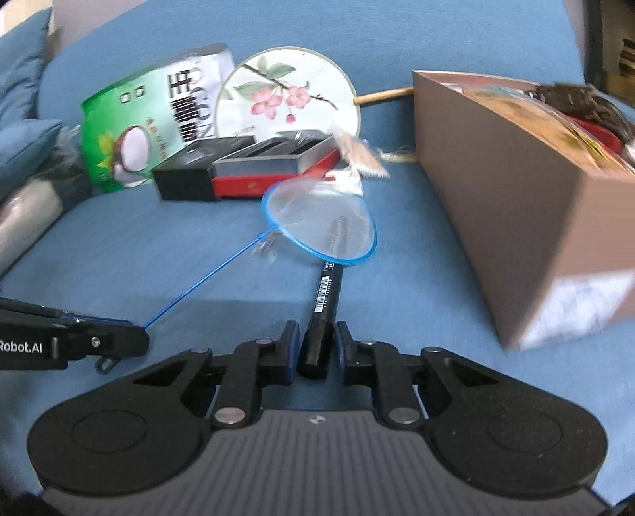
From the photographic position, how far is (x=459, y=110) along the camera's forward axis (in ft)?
0.592

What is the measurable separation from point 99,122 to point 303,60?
0.333 metres

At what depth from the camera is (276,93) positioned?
0.347 metres

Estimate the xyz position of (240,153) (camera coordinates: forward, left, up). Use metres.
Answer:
(0.303, 0.085, 0.116)

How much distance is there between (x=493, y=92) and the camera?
20.5cm

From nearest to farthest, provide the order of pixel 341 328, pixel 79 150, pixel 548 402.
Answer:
pixel 548 402 → pixel 341 328 → pixel 79 150

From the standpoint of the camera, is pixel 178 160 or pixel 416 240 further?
pixel 178 160

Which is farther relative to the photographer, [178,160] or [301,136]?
[301,136]

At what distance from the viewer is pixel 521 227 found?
12.7 cm

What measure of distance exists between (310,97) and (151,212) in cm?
24.7

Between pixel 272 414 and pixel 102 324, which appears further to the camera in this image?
pixel 102 324

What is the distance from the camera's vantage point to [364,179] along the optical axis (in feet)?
1.051

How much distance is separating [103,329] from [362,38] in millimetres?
410

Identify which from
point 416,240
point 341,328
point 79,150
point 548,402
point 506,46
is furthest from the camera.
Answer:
point 79,150

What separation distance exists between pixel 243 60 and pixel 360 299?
348 millimetres

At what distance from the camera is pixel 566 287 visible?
112 millimetres

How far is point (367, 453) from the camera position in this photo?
4.6cm

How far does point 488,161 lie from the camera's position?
0.154m

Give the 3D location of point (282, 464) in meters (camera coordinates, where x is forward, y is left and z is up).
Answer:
(0.043, 0.006, -0.036)

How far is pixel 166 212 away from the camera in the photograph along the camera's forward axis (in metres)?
0.306

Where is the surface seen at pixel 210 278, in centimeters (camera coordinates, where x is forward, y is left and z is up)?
(21.2, 8.0, -1.4)

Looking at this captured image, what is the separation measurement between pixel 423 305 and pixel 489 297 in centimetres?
4.7

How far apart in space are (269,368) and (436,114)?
0.260 metres
